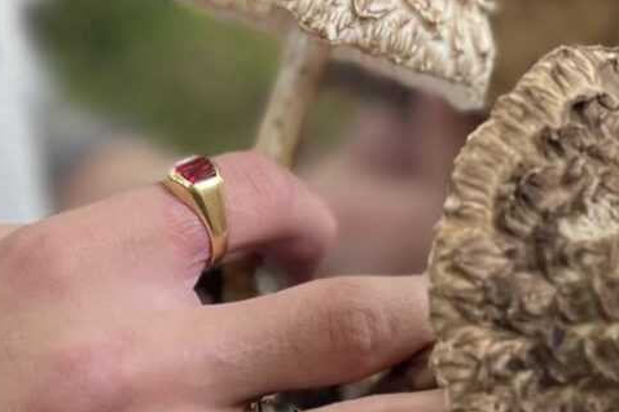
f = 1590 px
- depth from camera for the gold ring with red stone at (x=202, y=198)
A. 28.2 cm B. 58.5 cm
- A.
